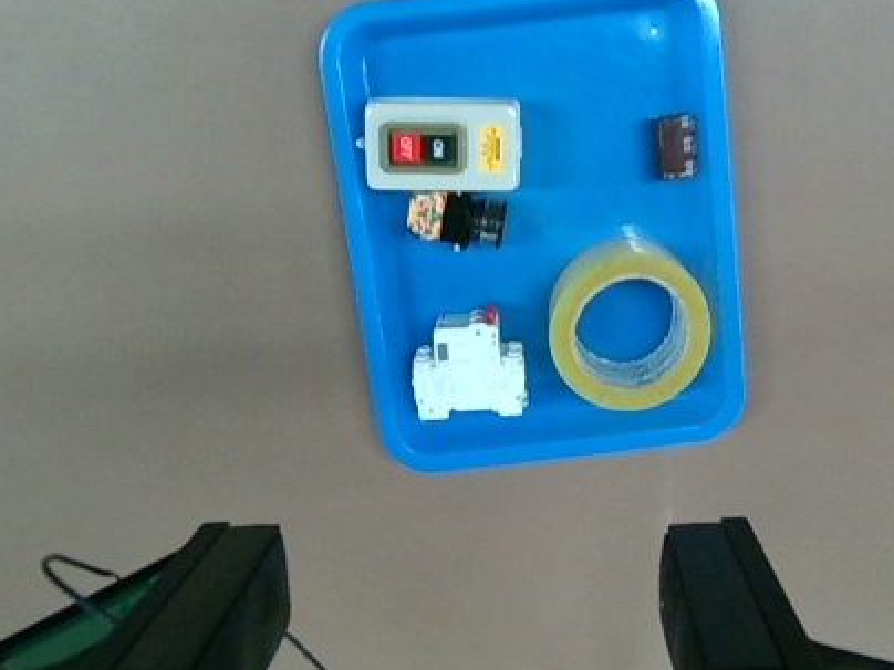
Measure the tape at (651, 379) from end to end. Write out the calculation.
True size ≈ 11.6 cm
Endpoints: (567, 267), (685, 385)
Size in pixels = √((685 − 567)² + (385 − 267)²) = 167 px
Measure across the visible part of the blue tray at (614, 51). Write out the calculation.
True size ≈ 26.5 cm
Endpoints: (347, 243), (732, 199)
Size in pixels = √((732 − 347)² + (243 − 199)²) = 388 px
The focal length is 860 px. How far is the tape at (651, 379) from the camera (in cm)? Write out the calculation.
Distance from the camera = focal length × true size / size in pixels = 860 × 11.6 / 167 = 59.7 cm
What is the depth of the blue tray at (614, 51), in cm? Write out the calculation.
Distance from the camera = focal length × true size / size in pixels = 860 × 26.5 / 388 = 58.7 cm
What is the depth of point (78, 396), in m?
0.639
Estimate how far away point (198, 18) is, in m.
0.581
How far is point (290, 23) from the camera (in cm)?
58.2
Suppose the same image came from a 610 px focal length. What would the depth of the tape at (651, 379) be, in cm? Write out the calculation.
Distance from the camera = focal length × true size / size in pixels = 610 × 11.6 / 167 = 42.4 cm
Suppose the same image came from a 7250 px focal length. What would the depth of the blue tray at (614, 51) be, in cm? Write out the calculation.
Distance from the camera = focal length × true size / size in pixels = 7250 × 26.5 / 388 = 495.2 cm
